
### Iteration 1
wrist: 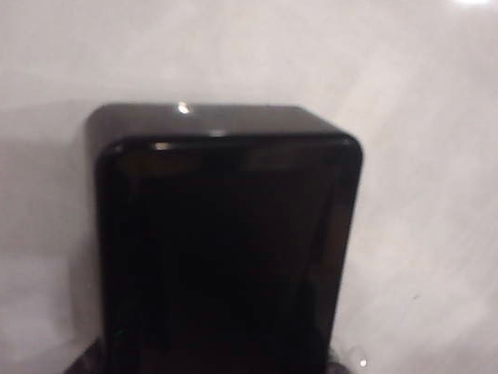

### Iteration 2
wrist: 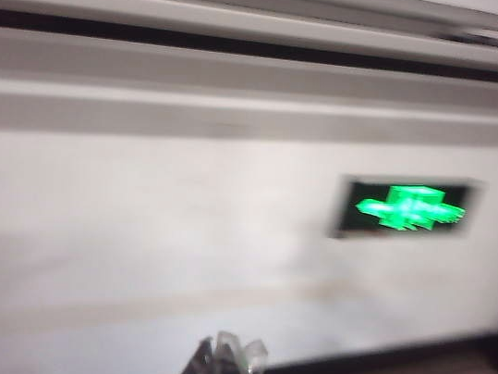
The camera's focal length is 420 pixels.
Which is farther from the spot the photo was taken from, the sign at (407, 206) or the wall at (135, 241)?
the sign
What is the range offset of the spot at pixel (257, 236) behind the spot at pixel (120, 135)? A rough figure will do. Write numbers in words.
nineteen centimetres
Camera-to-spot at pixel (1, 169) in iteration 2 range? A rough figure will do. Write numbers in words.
sixty-seven centimetres
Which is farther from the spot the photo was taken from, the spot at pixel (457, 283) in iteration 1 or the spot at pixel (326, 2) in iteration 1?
the spot at pixel (457, 283) in iteration 1
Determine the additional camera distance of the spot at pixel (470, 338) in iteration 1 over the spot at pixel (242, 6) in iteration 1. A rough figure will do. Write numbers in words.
six centimetres
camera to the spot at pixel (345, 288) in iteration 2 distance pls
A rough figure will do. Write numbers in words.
one hundred seven centimetres
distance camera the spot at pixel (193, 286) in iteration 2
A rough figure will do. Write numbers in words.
ninety-one centimetres
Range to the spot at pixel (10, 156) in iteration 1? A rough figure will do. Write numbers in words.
nine centimetres
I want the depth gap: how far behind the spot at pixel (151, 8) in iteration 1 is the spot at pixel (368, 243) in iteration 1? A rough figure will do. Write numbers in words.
three centimetres
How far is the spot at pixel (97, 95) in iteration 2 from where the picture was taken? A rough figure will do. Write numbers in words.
sixty-seven centimetres
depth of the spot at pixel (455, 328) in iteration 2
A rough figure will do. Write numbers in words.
one hundred thirty-two centimetres
